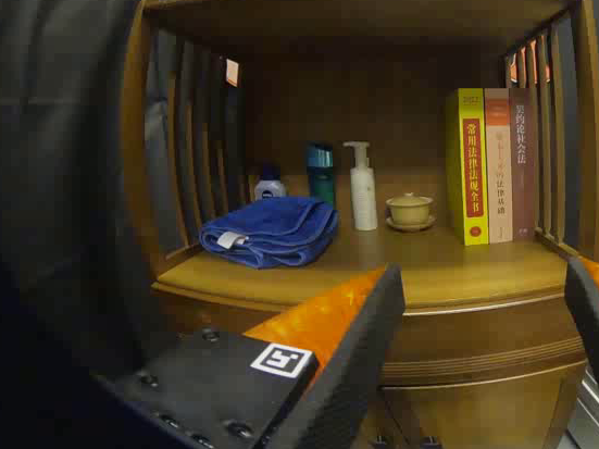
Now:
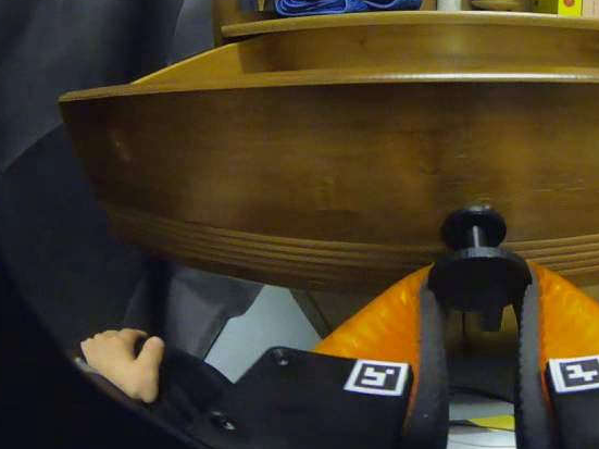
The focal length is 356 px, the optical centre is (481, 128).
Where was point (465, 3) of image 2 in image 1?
[381, 223]
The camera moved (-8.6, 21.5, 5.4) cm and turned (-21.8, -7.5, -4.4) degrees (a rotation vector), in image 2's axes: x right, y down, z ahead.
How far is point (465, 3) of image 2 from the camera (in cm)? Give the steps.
Match in image 1: (381, 223)
Lens distortion: too large to triangulate
Depth ≈ 73.1 cm
